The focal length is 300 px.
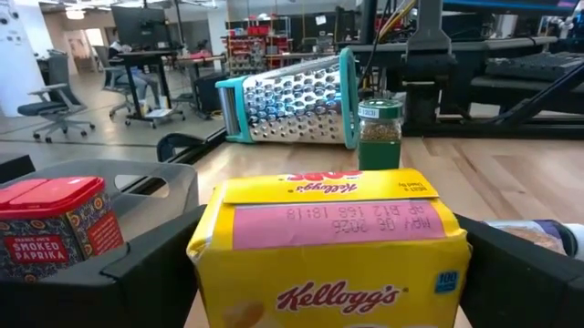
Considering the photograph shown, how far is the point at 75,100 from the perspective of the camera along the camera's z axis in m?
3.725

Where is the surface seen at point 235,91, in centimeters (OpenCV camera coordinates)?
(-9.9, -12.7, 49.8)

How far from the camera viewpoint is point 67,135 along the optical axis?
361.8cm

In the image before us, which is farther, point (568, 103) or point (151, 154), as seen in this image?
point (151, 154)

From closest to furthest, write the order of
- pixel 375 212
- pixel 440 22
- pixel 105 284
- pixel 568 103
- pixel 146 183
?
pixel 105 284
pixel 375 212
pixel 146 183
pixel 440 22
pixel 568 103

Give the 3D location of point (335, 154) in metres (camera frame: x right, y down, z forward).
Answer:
(0.065, -0.020, 0.470)

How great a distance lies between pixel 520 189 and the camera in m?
0.339

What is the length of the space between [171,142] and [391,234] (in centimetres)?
46.9

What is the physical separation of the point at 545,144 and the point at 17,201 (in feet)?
2.127

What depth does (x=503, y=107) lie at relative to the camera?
0.717 metres

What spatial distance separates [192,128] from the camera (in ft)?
11.792

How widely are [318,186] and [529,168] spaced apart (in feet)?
1.424

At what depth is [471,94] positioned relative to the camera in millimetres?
743

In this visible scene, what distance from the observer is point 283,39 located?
501.4cm

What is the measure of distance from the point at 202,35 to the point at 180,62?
112.3cm

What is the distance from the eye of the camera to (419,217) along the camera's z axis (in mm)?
76

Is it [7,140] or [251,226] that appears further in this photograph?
[7,140]
